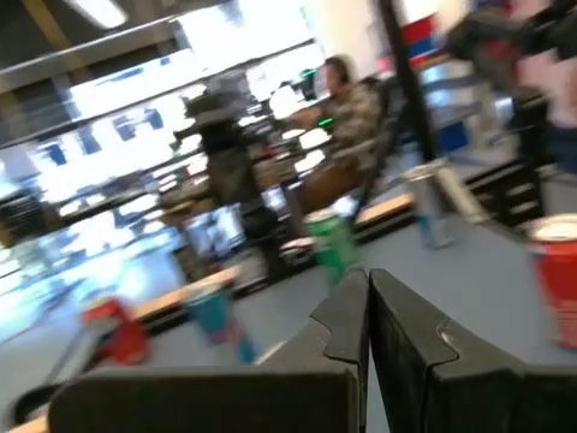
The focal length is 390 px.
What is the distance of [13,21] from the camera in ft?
11.718

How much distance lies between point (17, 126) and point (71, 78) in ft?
2.144

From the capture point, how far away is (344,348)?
0.062 m

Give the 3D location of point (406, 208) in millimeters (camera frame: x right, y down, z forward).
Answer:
(262, -17, 836)

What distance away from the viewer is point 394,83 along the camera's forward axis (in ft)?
2.508

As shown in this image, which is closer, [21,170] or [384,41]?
[384,41]

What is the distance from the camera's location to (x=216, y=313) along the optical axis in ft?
1.729

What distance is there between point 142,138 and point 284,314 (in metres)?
3.436

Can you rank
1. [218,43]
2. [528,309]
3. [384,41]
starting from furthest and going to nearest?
1. [218,43]
2. [384,41]
3. [528,309]

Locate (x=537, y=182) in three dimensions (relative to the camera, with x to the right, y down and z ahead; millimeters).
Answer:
(531, -73, 772)

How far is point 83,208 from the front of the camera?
3.790m

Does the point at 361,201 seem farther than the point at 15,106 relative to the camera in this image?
No

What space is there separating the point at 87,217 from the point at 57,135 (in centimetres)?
76.5

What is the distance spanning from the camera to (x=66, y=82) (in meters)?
3.639

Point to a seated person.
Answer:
(345,101)

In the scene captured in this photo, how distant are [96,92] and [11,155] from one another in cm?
95.4

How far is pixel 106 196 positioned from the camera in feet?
12.356

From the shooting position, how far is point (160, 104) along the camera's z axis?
11.925ft
